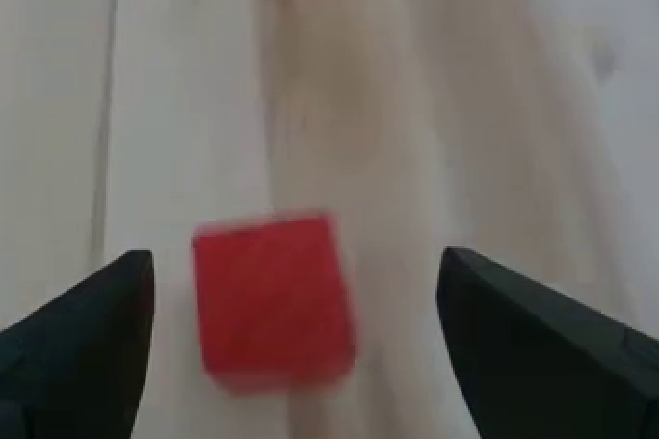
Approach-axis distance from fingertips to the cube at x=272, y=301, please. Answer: roughly 0.6 centimetres
